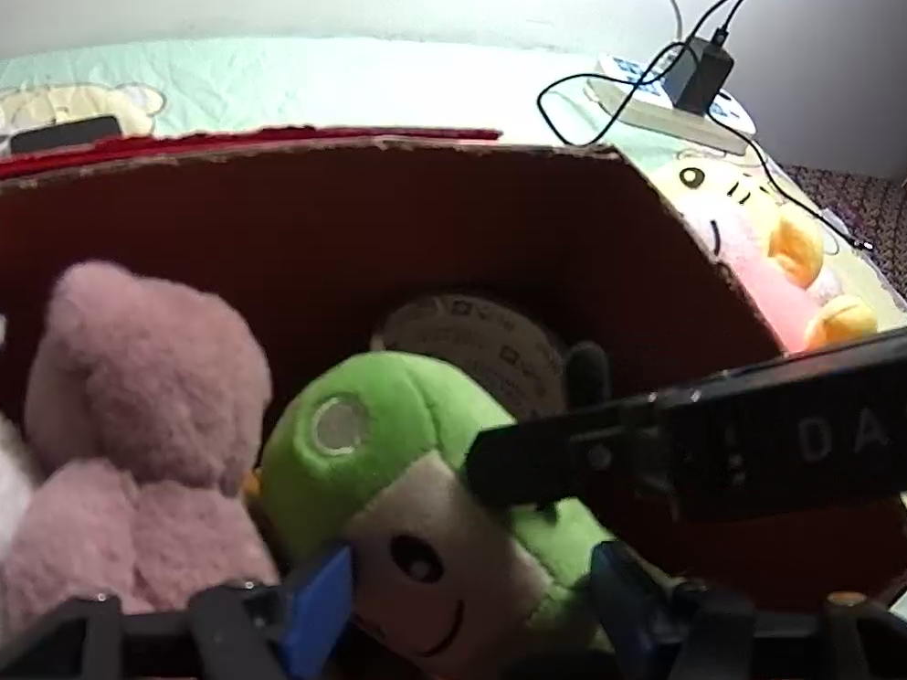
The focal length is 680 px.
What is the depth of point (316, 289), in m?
0.239
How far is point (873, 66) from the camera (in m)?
0.954
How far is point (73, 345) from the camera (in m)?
0.127
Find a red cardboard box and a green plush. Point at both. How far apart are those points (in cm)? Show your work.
Red cardboard box: at (318, 236), depth: about 22.1 cm
Green plush: at (465, 587), depth: about 15.1 cm
Offset across the image: about 11.0 cm
Depth offset = 22.1 - 15.1 = 7.0 cm
Straight-line distance = sqrt(offset across the image^2 + depth offset^2) = sqrt(11.0^2 + 7.0^2) = 13.0 cm
